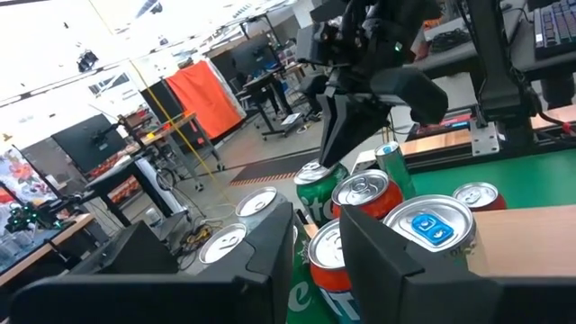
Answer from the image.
Give me the range from the camera to the cans @ (x=360, y=193). (in centimeters)
Answer: The cans @ (x=360, y=193) sits about 26 cm away.
Find the depth of the surface at (x=199, y=26). (in centimeters)
Answer: Close to 490 cm.
What's farther from the viewpoint: the surface at (x=310, y=62) or the surface at (x=175, y=199)?
Answer: The surface at (x=175, y=199) is deeper.
